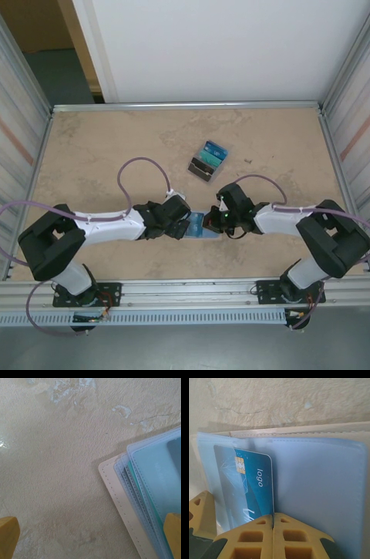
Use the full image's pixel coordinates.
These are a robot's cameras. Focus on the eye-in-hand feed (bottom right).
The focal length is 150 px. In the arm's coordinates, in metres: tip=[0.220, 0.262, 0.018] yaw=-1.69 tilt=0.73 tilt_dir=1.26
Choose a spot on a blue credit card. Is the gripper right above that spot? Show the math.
Blue credit card: at (253, 487)
Going straight down, the gripper lands at: (281, 515)
Error right in the image ~ -0.017 m
Error up in the image ~ 0.018 m
Image right, in the arm's axes = (cos(yaw), sin(yaw)) = (cos(-1.69), sin(-1.69)) = (-0.119, -0.993)
Image up, in the arm's axes = (-sin(yaw), cos(yaw)) = (0.993, -0.119)
Move = error right * image right + error up * image up = -0.017 * (-0.119, -0.993) + 0.018 * (0.993, -0.119) = (0.020, 0.015) m
New position = tip + move = (0.220, 0.262) + (0.020, 0.015) = (0.240, 0.277) m
Distance to move = sqrt(0.020**2 + 0.015**2) = 0.025 m
Lined up (within 0.02 m)? 0.025 >= 0.02, so no
